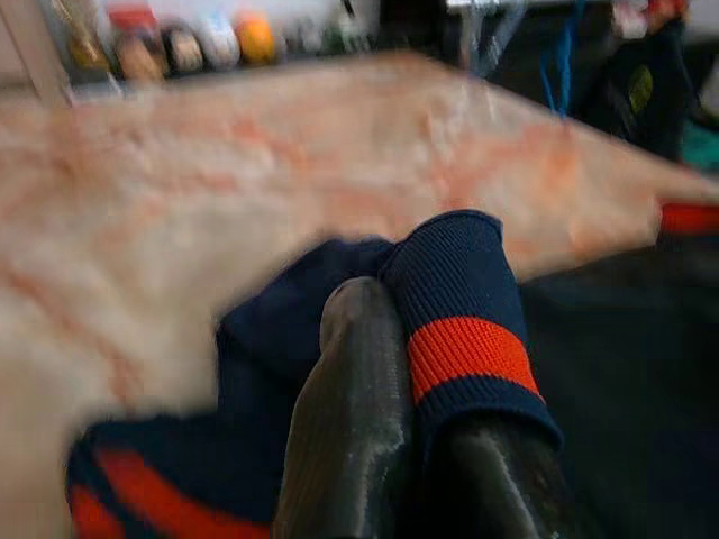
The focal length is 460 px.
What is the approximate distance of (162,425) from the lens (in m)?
0.178

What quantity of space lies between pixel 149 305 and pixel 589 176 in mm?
394

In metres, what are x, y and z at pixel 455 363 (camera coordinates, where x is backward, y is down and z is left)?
(-0.062, 0.013, -0.012)

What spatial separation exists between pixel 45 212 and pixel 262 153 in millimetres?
176

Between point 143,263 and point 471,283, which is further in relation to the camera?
point 143,263

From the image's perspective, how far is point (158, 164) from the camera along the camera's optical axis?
1.278 ft

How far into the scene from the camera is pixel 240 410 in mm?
183

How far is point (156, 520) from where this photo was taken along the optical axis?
0.147 meters

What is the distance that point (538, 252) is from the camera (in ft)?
1.057

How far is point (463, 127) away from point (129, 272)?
383 mm

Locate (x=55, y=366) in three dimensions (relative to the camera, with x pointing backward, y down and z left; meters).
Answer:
(-0.214, 0.046, 0.145)

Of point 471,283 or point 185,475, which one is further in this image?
point 185,475

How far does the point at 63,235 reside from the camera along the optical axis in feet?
0.974

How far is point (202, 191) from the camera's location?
0.355 m

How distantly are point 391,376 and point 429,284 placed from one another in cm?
2.2

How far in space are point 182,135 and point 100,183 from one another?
10.9 cm

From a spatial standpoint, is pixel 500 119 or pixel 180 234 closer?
pixel 180 234

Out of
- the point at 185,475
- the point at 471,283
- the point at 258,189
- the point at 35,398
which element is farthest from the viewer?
the point at 258,189

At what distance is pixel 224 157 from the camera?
1.333ft

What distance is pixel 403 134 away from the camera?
483 millimetres

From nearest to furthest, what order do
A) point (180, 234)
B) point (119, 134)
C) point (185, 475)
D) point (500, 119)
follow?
1. point (185, 475)
2. point (180, 234)
3. point (119, 134)
4. point (500, 119)

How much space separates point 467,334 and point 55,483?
17.6cm

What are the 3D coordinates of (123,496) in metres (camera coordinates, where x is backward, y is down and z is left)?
(-0.153, 0.077, 0.081)
